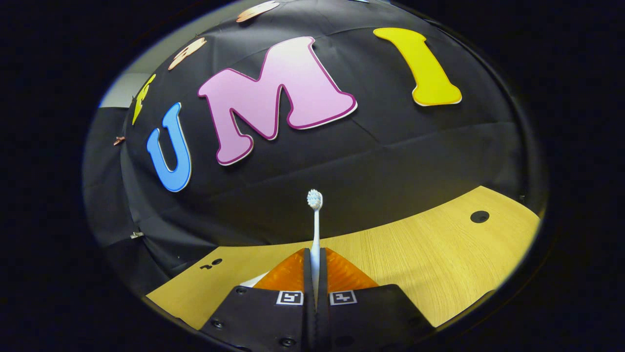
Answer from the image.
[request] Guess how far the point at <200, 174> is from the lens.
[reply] 15 inches
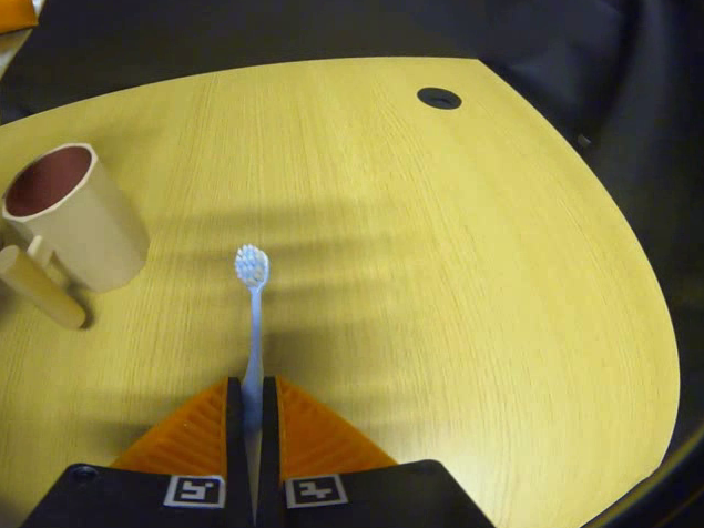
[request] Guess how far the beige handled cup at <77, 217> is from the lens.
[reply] 6 inches
